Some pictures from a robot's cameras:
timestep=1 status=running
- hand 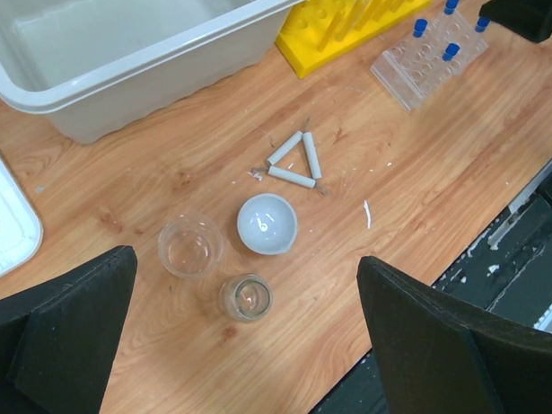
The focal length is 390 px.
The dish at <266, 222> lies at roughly 41.4 centimeters from the camera.
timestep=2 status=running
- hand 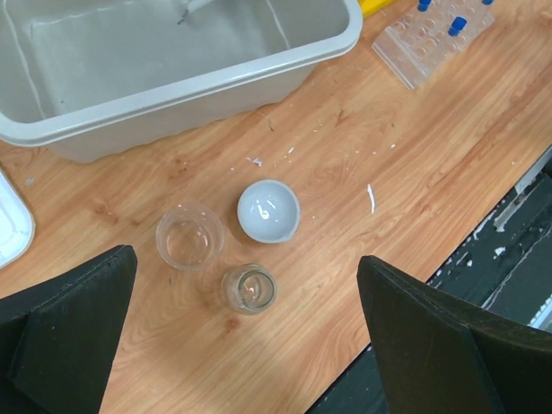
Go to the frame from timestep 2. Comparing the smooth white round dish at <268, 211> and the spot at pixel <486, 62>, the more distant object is the spot at pixel <486, 62>.
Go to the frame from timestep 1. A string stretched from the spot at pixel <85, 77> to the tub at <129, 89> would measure 5.8 centimeters.
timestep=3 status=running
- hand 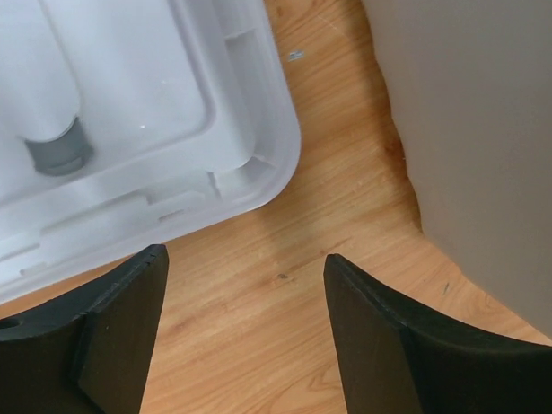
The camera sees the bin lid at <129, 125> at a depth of 18.1 centimeters.
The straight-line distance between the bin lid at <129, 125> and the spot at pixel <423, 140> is 13.9 centimeters.
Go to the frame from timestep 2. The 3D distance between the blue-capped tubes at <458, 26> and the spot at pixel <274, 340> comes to 38.2 centimeters.
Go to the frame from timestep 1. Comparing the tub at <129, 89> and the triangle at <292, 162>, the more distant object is the triangle.
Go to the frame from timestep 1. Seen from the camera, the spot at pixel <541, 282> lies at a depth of 49.5 centimeters.
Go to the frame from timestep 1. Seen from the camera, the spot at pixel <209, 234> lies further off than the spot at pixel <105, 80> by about 13.7 centimeters.
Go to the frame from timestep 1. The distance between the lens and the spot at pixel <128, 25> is 44.2 centimeters.
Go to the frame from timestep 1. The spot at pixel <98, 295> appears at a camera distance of 11.0 centimeters.
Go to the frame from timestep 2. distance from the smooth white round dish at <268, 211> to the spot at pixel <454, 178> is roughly 24.0 centimeters
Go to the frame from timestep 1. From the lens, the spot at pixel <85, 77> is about 27.3 centimeters away.
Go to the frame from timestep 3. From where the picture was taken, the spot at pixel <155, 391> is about 22.2 centimeters away.
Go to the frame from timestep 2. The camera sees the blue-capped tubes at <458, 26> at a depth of 42.6 centimeters.
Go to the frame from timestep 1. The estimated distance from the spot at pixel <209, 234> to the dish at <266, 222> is 6.3 centimeters.
